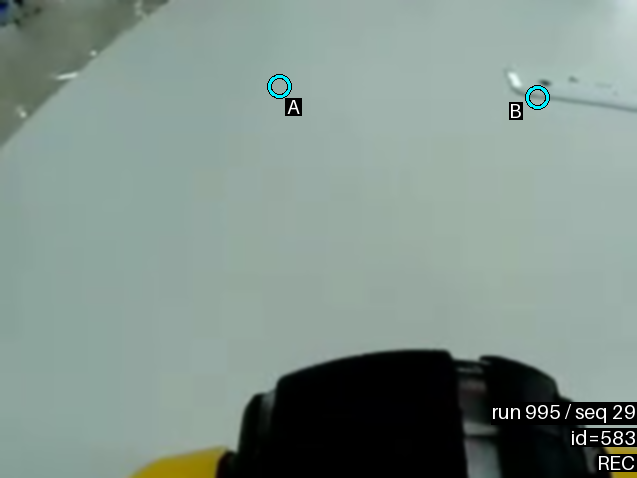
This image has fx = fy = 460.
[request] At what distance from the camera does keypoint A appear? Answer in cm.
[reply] Roughly 35.9 cm
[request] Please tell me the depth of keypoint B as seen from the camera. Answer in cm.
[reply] Roughly 32.7 cm
